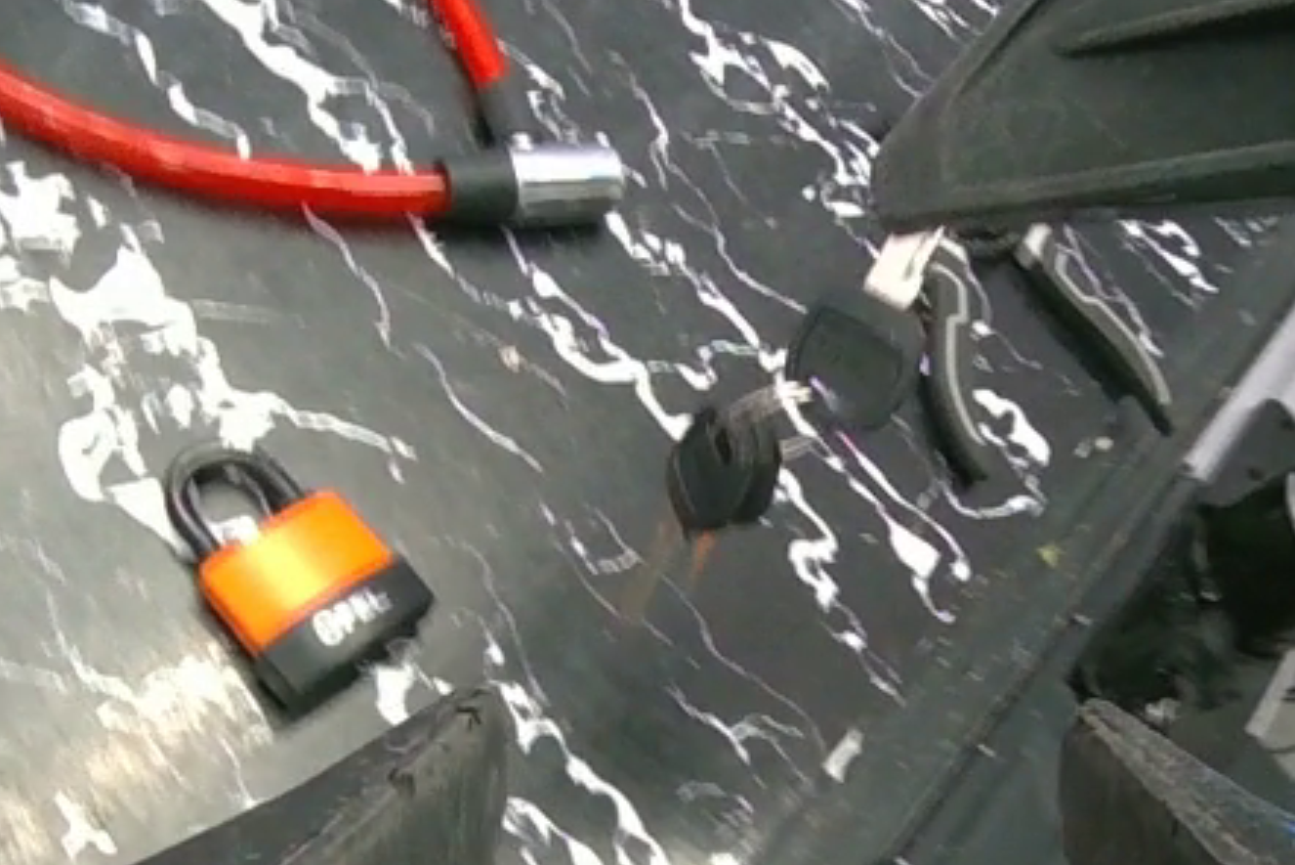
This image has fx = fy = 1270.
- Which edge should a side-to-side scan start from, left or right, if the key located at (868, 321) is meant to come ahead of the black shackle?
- right
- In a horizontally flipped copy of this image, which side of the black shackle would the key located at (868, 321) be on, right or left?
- left
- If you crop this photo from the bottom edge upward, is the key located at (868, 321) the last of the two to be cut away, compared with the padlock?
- yes
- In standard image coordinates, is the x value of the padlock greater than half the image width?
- no
